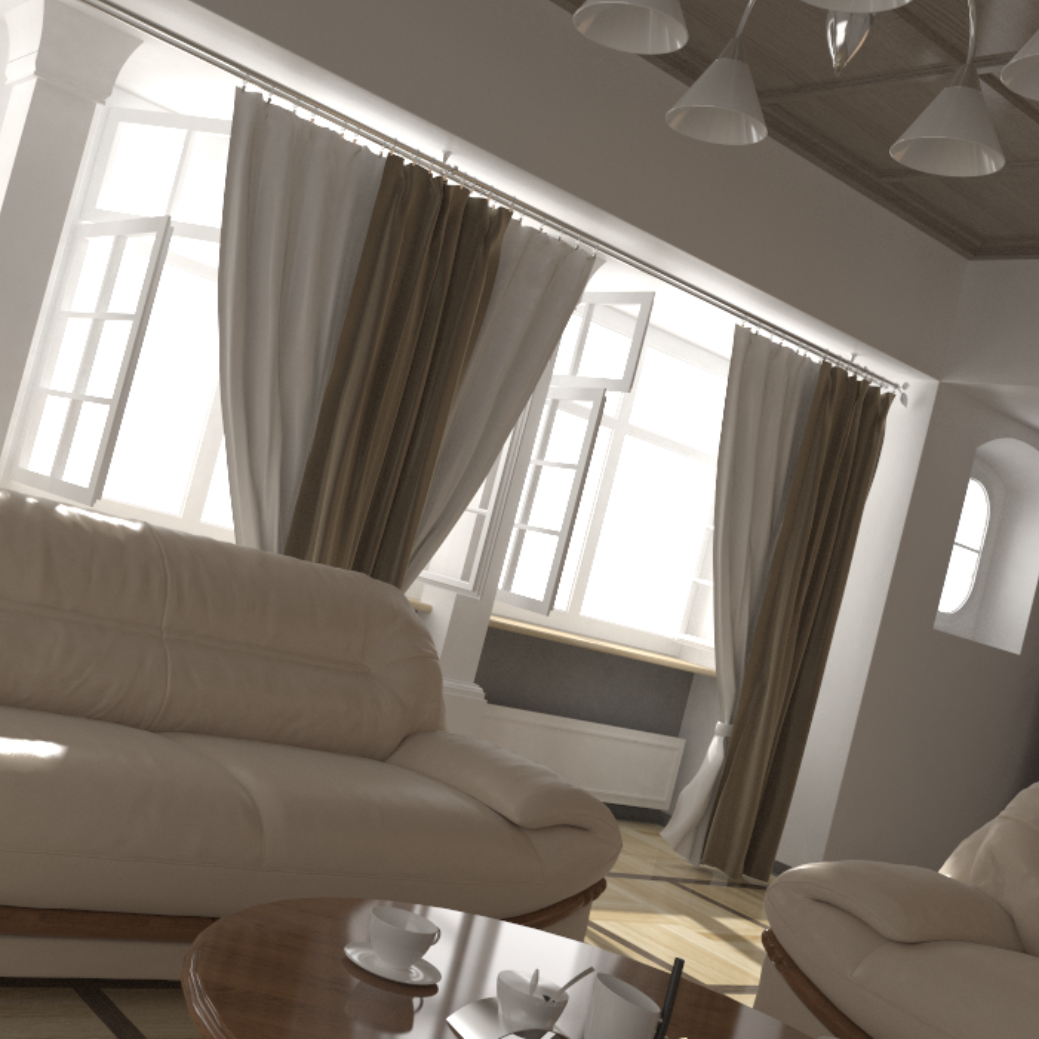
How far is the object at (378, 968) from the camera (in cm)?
196.1
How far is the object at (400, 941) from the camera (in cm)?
196.7
